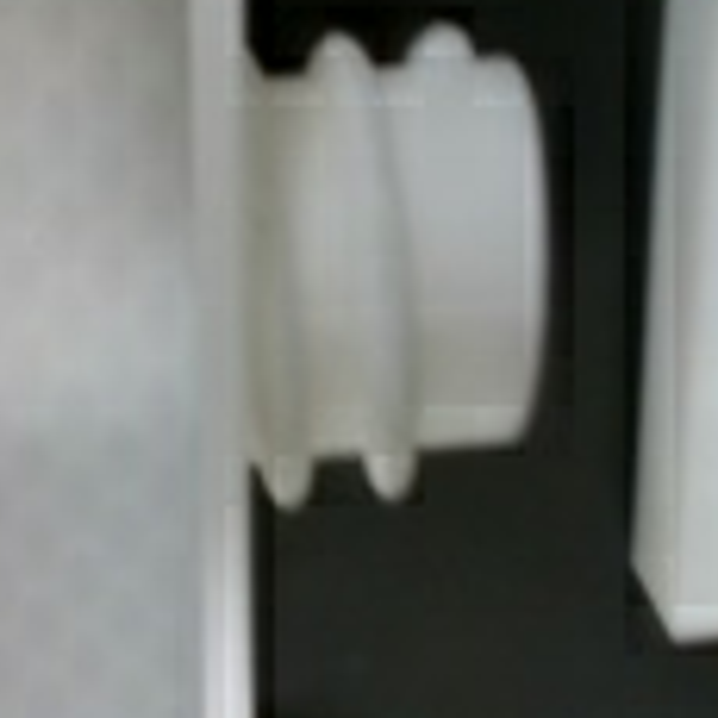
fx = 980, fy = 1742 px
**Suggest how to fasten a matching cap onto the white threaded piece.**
Align it squarely, then twist gently

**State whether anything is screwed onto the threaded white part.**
No, its threads are bare and exposed.

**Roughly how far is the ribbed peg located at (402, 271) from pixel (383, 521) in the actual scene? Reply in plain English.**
As the crow flies, the ribbed peg located at (402, 271) to pixel (383, 521) is 49 mm.

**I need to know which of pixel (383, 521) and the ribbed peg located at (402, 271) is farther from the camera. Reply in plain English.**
Of the two, pixel (383, 521) and the ribbed peg located at (402, 271), the farther is pixel (383, 521).

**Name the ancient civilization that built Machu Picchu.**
The Inca

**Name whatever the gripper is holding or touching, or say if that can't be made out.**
No clear grip or contact visible

